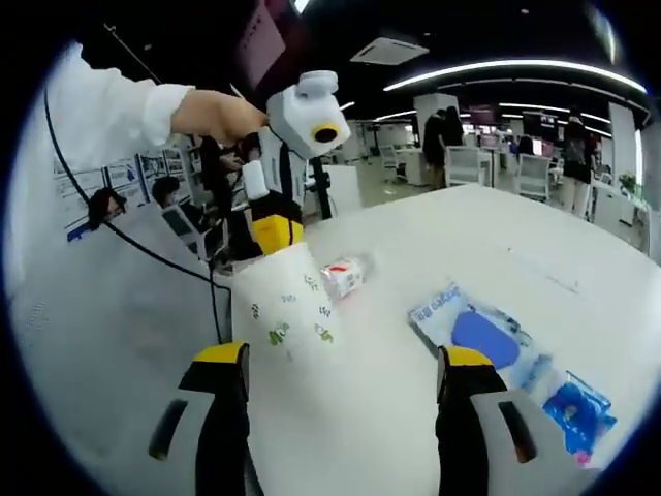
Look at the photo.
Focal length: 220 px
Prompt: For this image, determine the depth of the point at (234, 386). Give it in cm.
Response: Approximately 7cm

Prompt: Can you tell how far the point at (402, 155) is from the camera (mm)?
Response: Approximately 4285mm

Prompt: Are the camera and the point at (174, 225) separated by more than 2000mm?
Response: Nope

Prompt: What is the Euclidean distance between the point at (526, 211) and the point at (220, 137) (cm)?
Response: Approximately 93cm

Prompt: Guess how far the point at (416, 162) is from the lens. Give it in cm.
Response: Approximately 379cm

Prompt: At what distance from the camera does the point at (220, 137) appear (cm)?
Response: Approximately 21cm

